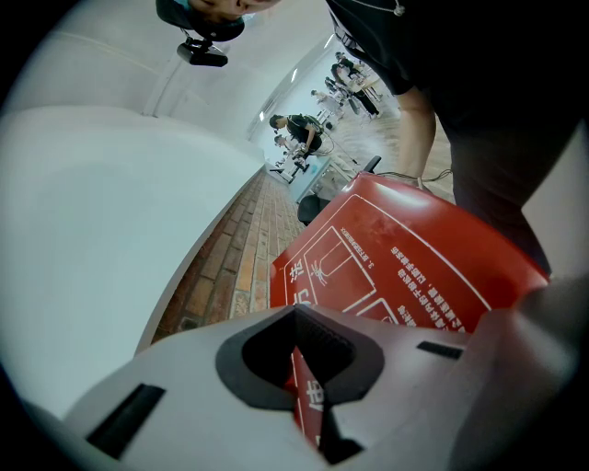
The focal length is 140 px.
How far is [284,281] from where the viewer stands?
16.2 cm

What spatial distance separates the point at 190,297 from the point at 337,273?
365 millimetres

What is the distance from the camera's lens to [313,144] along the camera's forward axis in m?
1.911

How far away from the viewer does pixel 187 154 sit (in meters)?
0.617

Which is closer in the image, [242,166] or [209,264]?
[209,264]

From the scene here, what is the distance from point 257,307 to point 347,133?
4140 mm

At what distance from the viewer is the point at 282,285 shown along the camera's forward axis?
0.530 feet

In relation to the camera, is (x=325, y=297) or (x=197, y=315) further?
(x=197, y=315)

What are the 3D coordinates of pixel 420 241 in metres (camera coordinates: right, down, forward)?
(0.082, 0.003, 0.070)

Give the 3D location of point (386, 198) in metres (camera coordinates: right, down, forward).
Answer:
(0.091, -0.037, 0.116)

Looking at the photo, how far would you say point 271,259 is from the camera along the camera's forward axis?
24.82 inches

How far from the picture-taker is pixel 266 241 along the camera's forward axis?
72.6 cm

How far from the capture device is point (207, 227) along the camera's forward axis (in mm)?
332

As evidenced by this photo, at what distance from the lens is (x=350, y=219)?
0.136 m

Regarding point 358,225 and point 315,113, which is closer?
point 358,225

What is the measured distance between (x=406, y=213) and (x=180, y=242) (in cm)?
36.0

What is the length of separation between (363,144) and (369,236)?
3.208 metres
